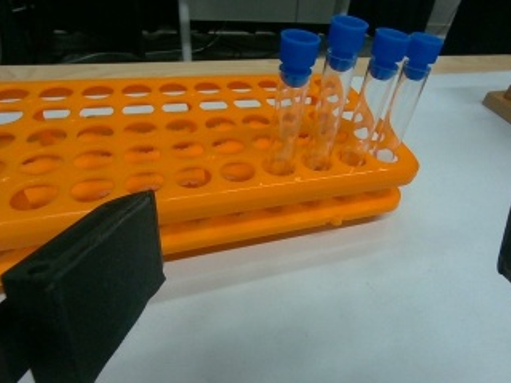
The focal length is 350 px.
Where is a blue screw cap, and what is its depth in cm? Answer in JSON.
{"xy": [392, 40], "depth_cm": 15.4}
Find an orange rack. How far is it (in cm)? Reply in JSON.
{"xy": [69, 144], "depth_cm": 17.7}
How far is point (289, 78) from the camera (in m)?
0.150
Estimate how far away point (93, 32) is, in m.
1.506
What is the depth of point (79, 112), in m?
0.198
